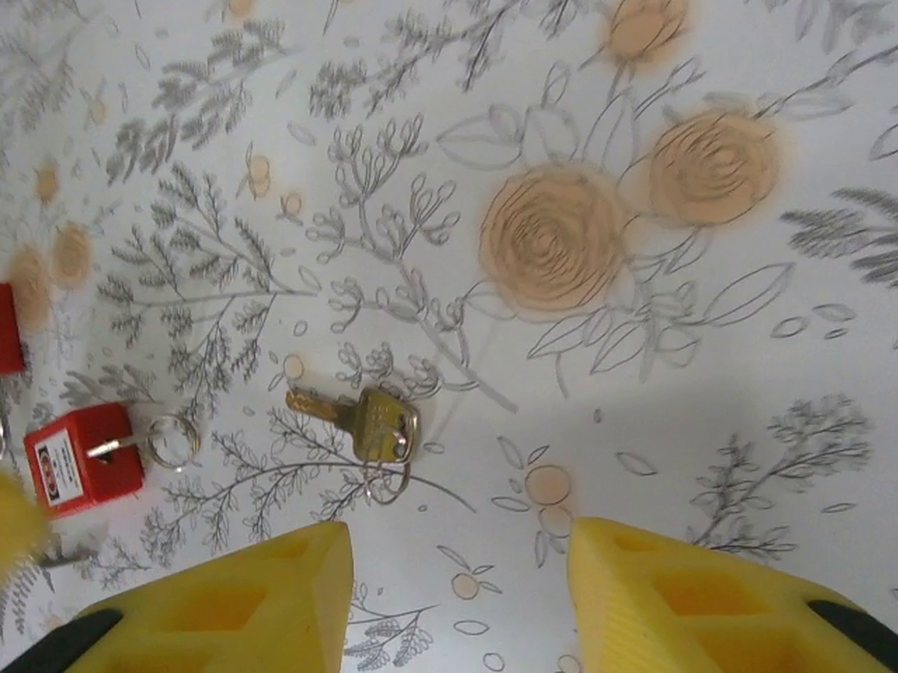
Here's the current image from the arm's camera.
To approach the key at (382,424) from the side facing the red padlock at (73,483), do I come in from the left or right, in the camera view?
left
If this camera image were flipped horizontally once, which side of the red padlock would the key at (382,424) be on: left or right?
left
